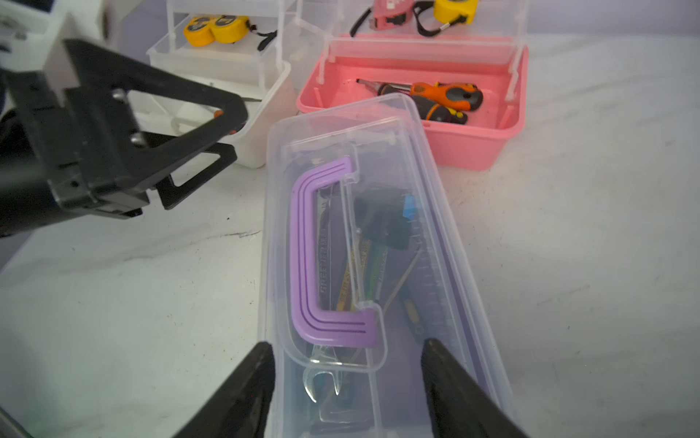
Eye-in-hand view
would 9 centimetres of forward travel leave the gripper short of the purple latch
Reply YES or NO. NO
sideways move needed to align with the purple latch (cm)? 1.3 centimetres left
